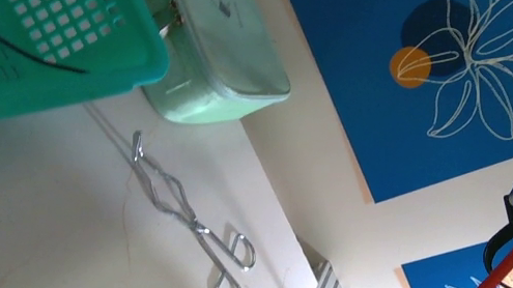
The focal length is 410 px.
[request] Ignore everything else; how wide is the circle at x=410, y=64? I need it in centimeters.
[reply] 6.3 cm.
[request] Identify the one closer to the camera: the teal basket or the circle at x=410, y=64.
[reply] The teal basket.
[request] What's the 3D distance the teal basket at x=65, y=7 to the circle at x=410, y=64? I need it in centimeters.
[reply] 45.8 cm.
